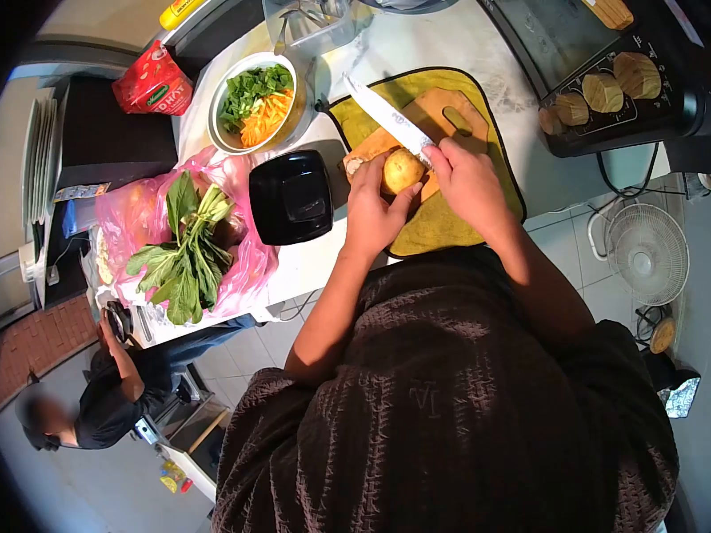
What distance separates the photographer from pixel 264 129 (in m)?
0.389

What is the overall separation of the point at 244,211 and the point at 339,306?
0.768 feet

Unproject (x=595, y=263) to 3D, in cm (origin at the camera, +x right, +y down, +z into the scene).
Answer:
(124.9, -2.8, 102.0)

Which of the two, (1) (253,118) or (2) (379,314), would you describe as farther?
(1) (253,118)

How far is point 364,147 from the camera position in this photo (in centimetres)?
40.0

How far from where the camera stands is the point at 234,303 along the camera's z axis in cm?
50.4

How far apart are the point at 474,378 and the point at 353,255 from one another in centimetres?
21.6

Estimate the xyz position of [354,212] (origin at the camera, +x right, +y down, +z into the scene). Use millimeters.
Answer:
(-2, -70, 354)

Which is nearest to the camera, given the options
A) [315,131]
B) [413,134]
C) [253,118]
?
[413,134]

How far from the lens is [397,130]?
0.310m

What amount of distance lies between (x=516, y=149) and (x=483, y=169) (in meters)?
0.148

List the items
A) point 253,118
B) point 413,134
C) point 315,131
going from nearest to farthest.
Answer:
point 413,134
point 253,118
point 315,131

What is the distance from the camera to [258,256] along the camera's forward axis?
0.462 metres

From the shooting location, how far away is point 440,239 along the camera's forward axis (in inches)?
16.45

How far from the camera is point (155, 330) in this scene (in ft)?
2.429

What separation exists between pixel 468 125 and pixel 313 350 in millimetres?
409

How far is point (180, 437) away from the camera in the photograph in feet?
5.733

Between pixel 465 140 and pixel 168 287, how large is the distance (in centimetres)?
55.5

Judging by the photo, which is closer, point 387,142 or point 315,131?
point 387,142

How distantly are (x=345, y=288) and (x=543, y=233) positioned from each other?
55.91 inches

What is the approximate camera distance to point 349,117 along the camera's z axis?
0.402m

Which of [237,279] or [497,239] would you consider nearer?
[497,239]

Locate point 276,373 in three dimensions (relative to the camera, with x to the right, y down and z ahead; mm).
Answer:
(-109, 143, 339)
